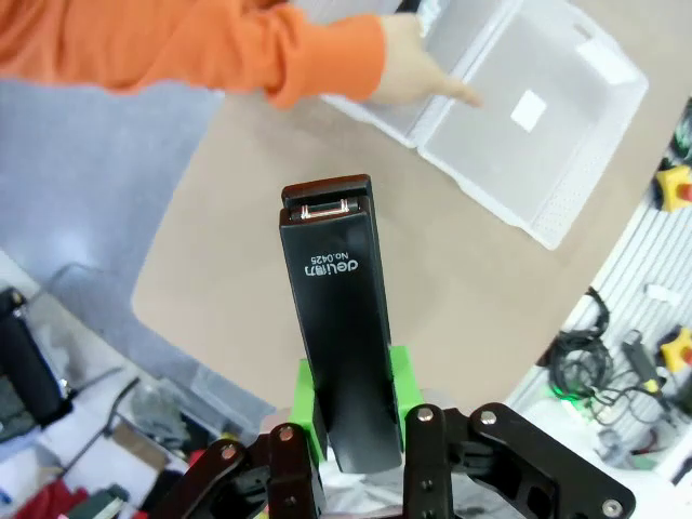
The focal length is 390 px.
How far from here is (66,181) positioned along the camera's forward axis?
1.220m

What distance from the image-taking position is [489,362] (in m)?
0.569

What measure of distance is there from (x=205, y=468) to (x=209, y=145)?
0.463 meters

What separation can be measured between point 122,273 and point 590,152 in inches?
56.67

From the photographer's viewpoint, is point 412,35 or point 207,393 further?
point 207,393

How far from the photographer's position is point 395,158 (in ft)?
1.630

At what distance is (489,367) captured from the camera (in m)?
0.571

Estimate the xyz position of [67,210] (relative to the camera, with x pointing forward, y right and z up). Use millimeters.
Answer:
(1246, -1037, 221)

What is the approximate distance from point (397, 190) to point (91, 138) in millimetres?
1247

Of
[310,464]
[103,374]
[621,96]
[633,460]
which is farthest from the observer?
[103,374]

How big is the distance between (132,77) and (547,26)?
50.0 centimetres

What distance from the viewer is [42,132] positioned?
116.9 cm

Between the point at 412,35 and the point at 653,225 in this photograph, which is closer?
the point at 412,35

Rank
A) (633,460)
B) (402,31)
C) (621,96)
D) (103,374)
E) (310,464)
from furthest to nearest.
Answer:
1. (103,374)
2. (633,460)
3. (621,96)
4. (402,31)
5. (310,464)

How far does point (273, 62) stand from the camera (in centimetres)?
27.1

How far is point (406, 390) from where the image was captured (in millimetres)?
120

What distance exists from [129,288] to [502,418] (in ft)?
4.829

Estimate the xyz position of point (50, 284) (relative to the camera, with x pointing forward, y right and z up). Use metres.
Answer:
(1.306, -1.179, -0.069)

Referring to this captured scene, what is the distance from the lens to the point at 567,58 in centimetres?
42.4

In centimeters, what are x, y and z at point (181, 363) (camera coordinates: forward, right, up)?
(140.6, -60.6, -37.1)

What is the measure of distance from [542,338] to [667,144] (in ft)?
1.343

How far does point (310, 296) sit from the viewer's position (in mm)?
123

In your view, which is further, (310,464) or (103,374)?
(103,374)
